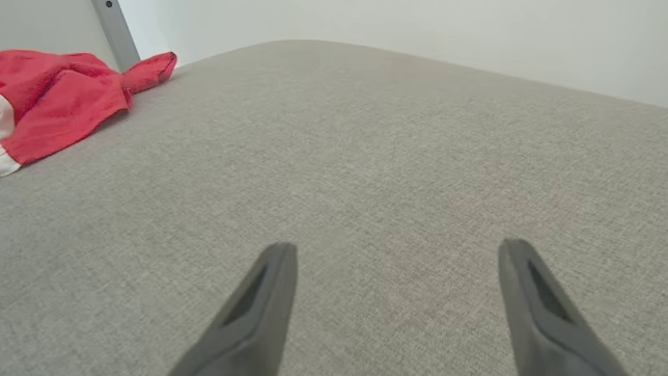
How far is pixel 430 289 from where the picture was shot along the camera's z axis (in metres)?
0.177

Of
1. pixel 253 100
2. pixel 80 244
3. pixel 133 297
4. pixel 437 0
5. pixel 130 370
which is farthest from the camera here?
pixel 437 0

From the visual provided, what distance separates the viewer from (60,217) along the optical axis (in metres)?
0.286

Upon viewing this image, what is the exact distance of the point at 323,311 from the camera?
18.0 cm

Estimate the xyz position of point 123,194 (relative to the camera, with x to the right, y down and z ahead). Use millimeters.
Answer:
(-109, 4, 289)

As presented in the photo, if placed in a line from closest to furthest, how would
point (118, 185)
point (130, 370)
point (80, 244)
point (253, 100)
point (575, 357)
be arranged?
1. point (575, 357)
2. point (130, 370)
3. point (80, 244)
4. point (118, 185)
5. point (253, 100)

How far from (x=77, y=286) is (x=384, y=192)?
0.451 ft

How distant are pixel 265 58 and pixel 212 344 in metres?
0.435

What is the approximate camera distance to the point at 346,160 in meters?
0.273

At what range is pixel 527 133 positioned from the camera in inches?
10.73

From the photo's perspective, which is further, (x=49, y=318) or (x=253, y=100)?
(x=253, y=100)

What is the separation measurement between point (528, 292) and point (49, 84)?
0.420 metres

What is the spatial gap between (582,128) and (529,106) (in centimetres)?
4.7

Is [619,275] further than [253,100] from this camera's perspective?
No

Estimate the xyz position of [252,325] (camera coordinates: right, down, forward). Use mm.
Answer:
(-14, 23, 88)

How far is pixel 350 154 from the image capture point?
0.279 metres

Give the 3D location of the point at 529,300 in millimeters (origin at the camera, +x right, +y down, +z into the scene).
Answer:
(35, 20, 86)

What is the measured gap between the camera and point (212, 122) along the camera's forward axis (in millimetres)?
357

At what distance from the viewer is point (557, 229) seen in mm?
192

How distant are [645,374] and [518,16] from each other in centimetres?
44.6

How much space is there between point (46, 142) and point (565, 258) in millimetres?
337

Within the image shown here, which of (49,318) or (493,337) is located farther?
(49,318)

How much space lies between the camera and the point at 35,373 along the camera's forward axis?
19.4cm
